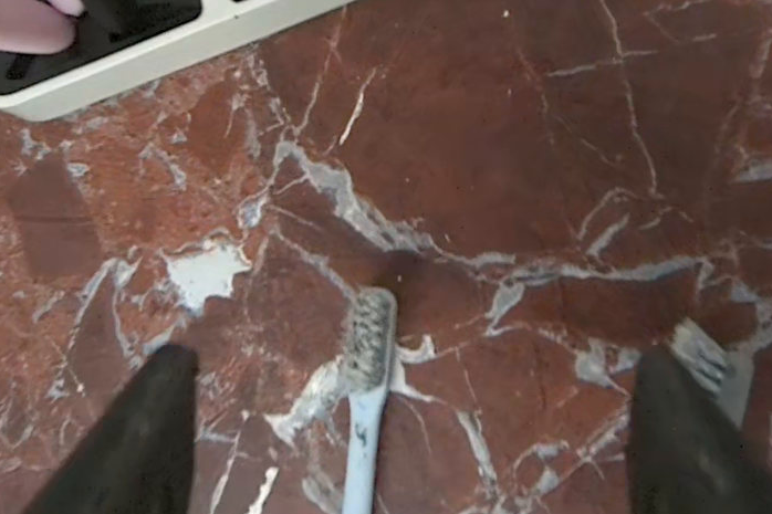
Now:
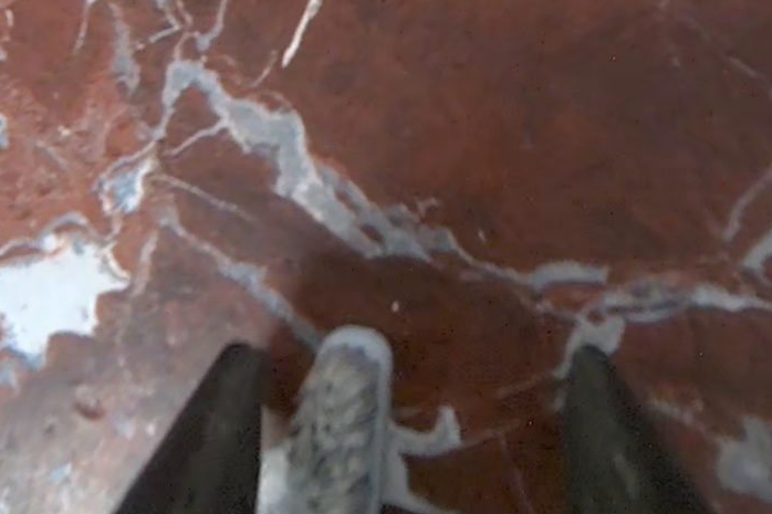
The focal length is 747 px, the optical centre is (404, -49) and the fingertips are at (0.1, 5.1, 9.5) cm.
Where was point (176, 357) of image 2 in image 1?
[277, 309]
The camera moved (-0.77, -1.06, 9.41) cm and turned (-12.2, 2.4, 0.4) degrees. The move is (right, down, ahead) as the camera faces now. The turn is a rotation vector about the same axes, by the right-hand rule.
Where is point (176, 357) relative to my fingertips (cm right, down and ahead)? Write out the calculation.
In image 1: (277, 309)
Lens distortion: small
Corrected for the turn = (277, 309) rotated by (12.2, -2.4, -0.4) degrees = (257, 132)
Shift in y = 132 - 357 = -225 px
Pixels from centre = 132 - (-49) = 181 px
Depth = (focal length × move down - pixels from centre × move ahead) / shift = (747 × (-1.06) - 181 × 9.41) / (-225) = (-791.82 - 1703.21) / (-225) = -2495.03 / (-225) = 11.1 cm
Right of the camera ≈ -3.4 cm
Down from the camera ≈ 5.6 cm
Offset = (right, down, depth) - fingertips = (-3.4, 5.6, 11.1) - (0.1, 5.1, 9.5) = (-3.5, 0.5, 1.6) cm
Would the fingertips close on that exact spot? maybe
